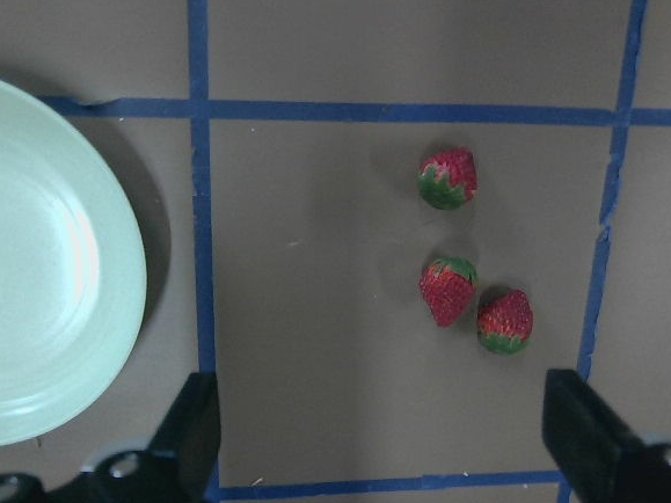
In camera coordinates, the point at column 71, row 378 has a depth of 12 in.
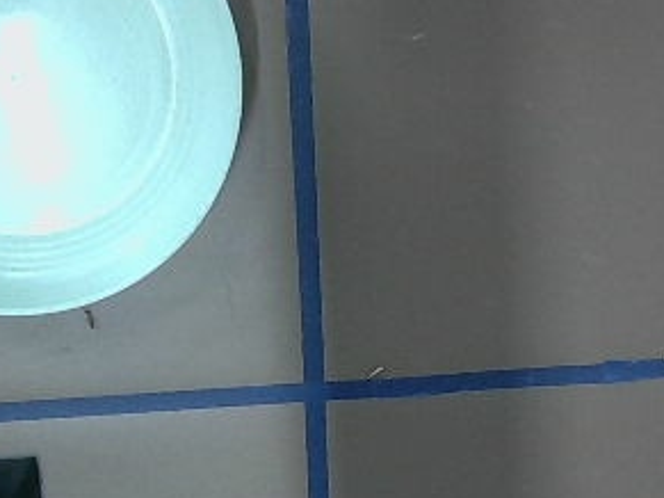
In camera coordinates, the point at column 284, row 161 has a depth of 18 in.
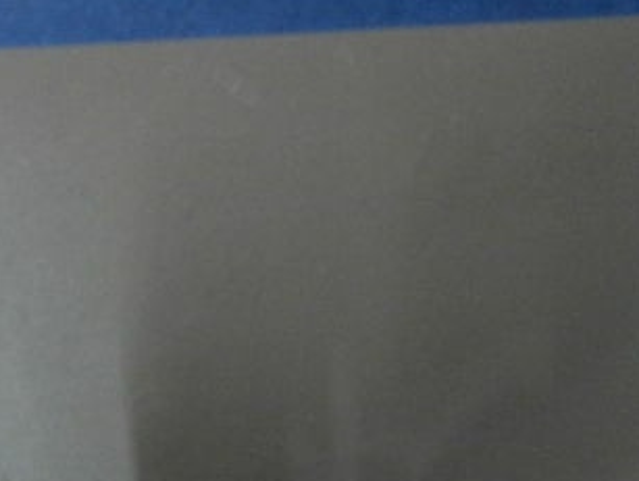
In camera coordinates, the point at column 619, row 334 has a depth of 6 in.
